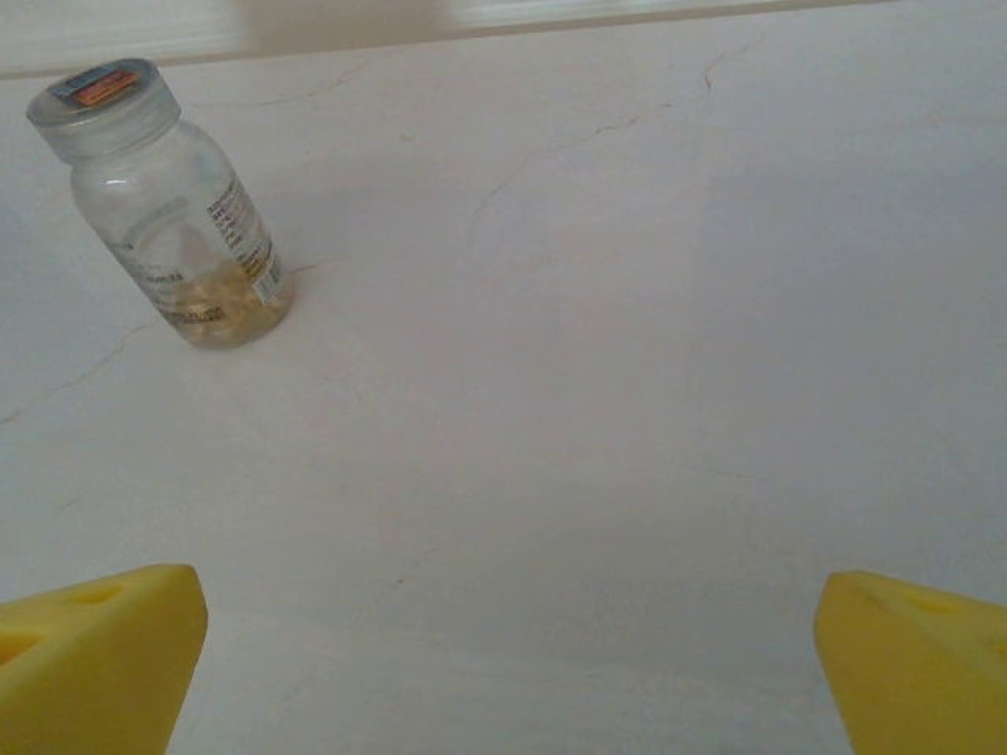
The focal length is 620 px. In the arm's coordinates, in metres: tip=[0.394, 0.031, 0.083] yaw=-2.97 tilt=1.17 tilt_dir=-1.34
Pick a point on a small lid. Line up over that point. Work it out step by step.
Small lid: pixel (114, 106)
Spot straight below the gripper: (549, 707)
Gap right in the image ≈ -0.113 m
Gap up in the image ≈ 0.140 m
Image right, in the arm's axes = (cos(yaw), sin(yaw)) = (cos(-2.97), sin(-2.97)) = (-0.985, -0.171)
Image up, in the arm's axes = (-sin(yaw), cos(yaw)) = (0.171, -0.985)
Move = gap right · image right + gap up · image up = -0.113 · (-0.985, -0.171) + 0.140 · (0.171, -0.985) = (0.135, -0.119) m
New position = tip + move = (0.394, 0.031) + (0.135, -0.119) = (0.529, -0.088) m
Length of the move = √(0.135² + (-0.119)²) = 0.180 m
Lined up to begin with (within 0.02 m)? 0.180 ≥ 0.02, so no
